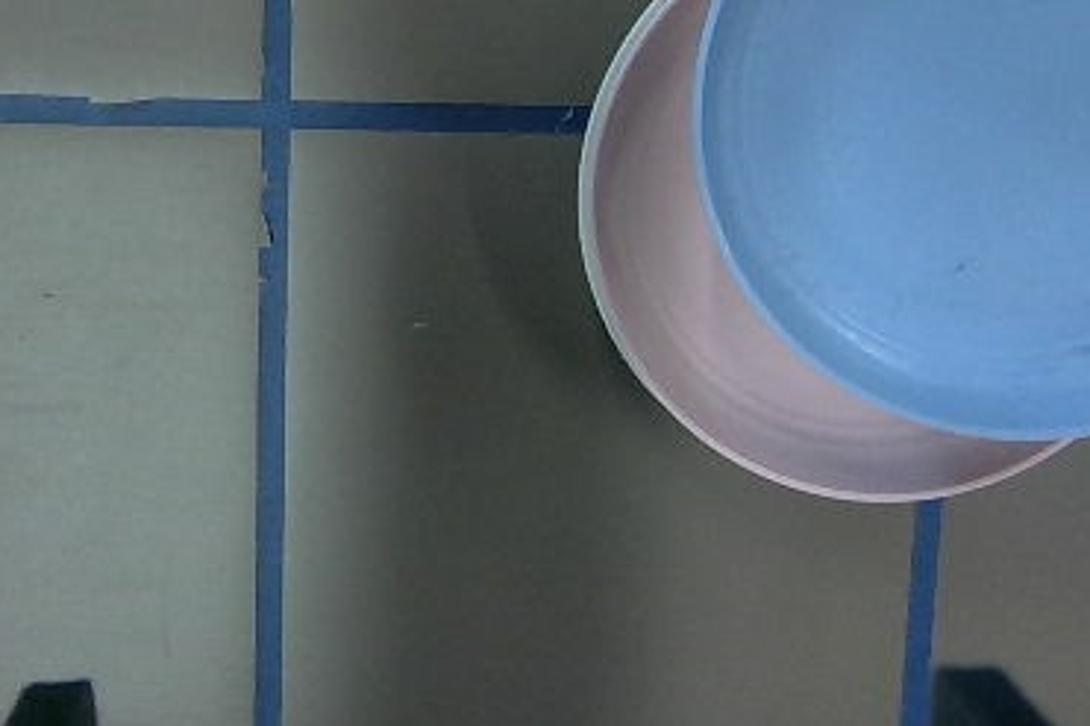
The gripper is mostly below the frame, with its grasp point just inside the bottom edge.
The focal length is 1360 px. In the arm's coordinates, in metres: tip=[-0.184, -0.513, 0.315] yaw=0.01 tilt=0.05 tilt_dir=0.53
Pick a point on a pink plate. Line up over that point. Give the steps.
Pink plate: at (688, 330)
Where the gripper would land: (404, 298)
Offset right in the picture: about 0.098 m
Offset up in the picture: about -0.012 m
Picture right, in the arm's axes = (cos(yaw), sin(yaw)) = (cos(0.01), sin(0.01)) = (1.000, 0.010)
Picture up, in the arm's axes = (-sin(yaw), cos(yaw)) = (-0.010, 1.000)
Move = offset right * picture right + offset up * picture up = 0.098 * (1.000, 0.010) + (-0.012) * (-0.010, 1.000) = (0.098, -0.011) m
New position = tip + move = (-0.184, -0.513) + (0.098, -0.011) = (-0.086, -0.524) m
Length of the move = sqrt(0.098^2 + (-0.011)^2) = 0.099 m
Already lined up (within 0.02 m)? 0.099 >= 0.02, so no
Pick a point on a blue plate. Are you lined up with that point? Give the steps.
Blue plate: at (1015, 72)
Where the gripper would land: (404, 298)
Offset right in the picture: about 0.184 m
Offset up in the picture: about 0.075 m
Picture right, in the arm's axes = (cos(yaw), sin(yaw)) = (cos(0.01), sin(0.01)) = (1.000, 0.010)
Picture up, in the arm's axes = (-sin(yaw), cos(yaw)) = (-0.010, 1.000)
Move = offset right * picture right + offset up * picture up = 0.184 * (1.000, 0.010) + 0.075 * (-0.010, 1.000) = (0.183, 0.077) m
New position = tip + move = (-0.184, -0.513) + (0.183, 0.077) = (-0.001, -0.436) m
Length of the move = sqrt(0.183^2 + 0.077^2) = 0.199 m
Lined up (within 0.02 m)? 0.199 >= 0.02, so no
